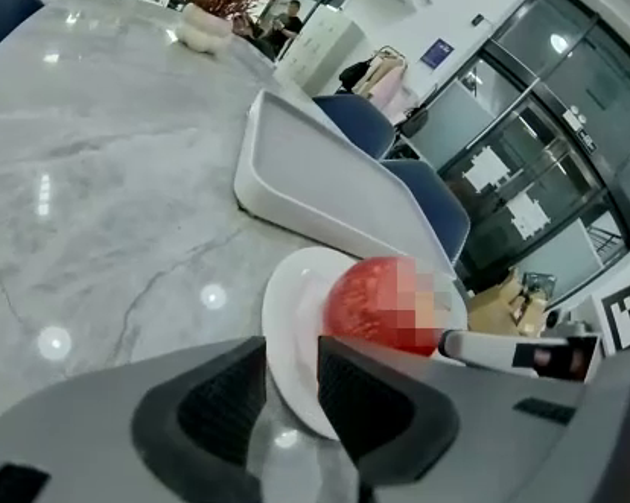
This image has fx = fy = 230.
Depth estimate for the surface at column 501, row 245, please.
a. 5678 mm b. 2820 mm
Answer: b
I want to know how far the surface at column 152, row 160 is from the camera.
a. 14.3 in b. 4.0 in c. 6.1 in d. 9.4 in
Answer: c
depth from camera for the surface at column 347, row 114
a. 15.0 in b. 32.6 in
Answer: b
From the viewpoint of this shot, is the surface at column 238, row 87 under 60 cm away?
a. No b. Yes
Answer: b
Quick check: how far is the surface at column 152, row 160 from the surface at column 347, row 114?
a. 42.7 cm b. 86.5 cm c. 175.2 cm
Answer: b
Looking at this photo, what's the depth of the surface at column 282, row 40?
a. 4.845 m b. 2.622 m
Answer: b
